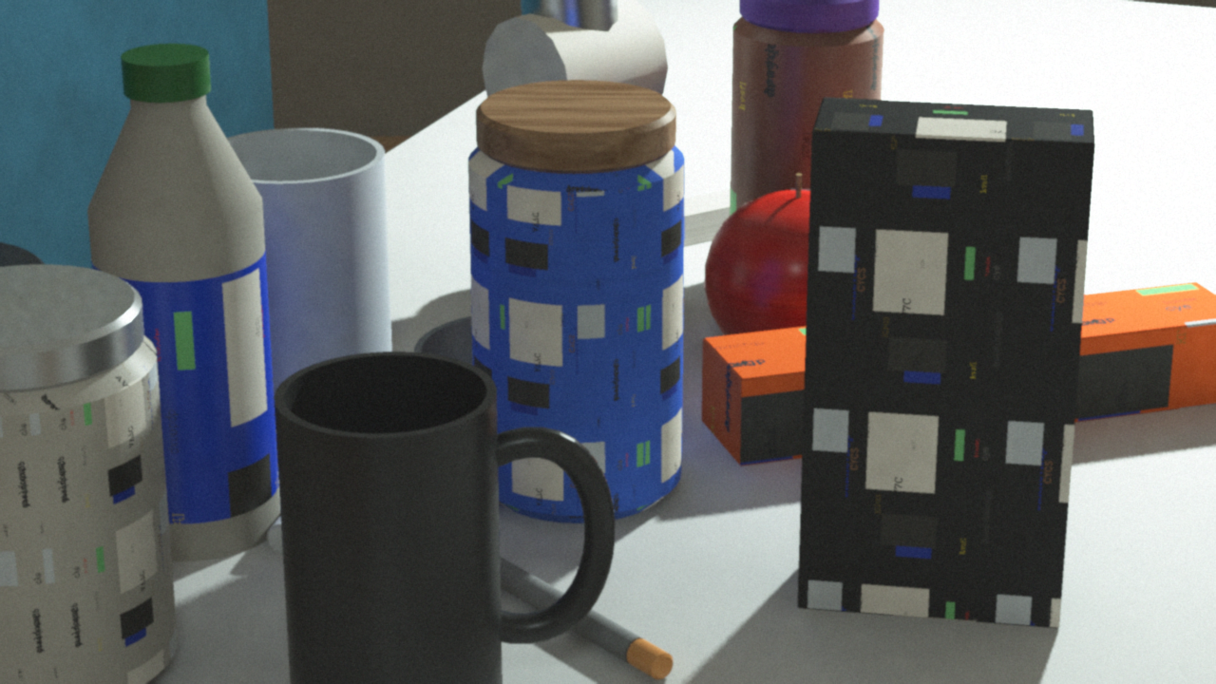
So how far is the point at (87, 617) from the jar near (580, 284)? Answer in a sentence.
I'd say 21.4 cm.
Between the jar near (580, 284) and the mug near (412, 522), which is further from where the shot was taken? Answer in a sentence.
The jar sits farther back.
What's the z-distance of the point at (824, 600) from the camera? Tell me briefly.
Roughly 84.6 cm from the viewpoint.
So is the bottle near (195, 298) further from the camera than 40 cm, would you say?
Yep
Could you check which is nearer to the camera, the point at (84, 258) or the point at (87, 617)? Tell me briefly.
Closer: the point at (87, 617)
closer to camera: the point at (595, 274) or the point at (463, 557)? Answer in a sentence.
The point at (463, 557) is closest.
